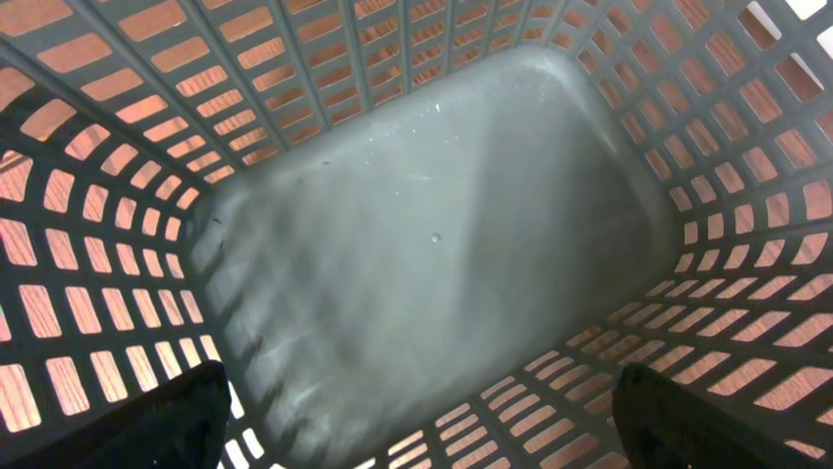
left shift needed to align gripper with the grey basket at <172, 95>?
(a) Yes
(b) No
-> a
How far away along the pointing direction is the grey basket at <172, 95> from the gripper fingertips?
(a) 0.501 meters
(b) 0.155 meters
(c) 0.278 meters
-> b
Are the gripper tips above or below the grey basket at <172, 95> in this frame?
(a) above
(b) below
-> b
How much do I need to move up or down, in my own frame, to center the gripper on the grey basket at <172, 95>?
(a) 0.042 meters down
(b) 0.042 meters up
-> b
